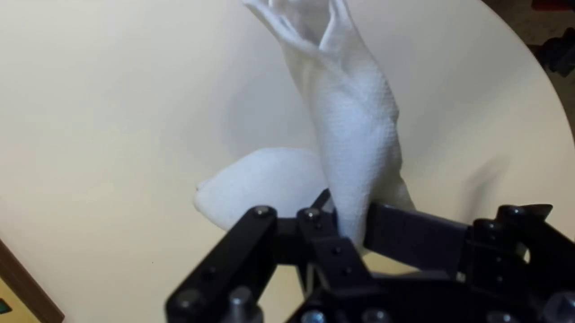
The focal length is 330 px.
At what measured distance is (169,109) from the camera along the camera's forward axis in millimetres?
324

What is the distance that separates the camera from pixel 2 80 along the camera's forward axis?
0.30m

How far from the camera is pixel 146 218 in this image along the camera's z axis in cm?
37.0

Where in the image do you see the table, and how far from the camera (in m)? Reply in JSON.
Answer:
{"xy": [112, 112], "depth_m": 0.320}

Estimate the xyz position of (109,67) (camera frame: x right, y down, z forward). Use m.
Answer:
(-0.165, -0.088, 0.303)

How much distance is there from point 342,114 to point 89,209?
334 millimetres

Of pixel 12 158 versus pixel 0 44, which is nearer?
pixel 0 44

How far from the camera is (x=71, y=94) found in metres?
0.31

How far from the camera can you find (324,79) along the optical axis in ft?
0.47

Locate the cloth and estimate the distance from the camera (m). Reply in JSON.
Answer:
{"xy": [355, 120], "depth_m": 0.139}

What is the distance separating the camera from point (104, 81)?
30.8 cm

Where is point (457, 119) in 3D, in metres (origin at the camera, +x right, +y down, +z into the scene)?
(0.179, -0.046, 0.352)

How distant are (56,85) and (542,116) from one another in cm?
49.5

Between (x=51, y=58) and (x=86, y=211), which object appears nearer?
(x=51, y=58)

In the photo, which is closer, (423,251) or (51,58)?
(423,251)

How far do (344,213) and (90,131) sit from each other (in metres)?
0.29

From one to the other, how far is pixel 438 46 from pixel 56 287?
510 mm

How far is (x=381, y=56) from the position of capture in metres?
0.32

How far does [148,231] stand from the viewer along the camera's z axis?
37.8 cm
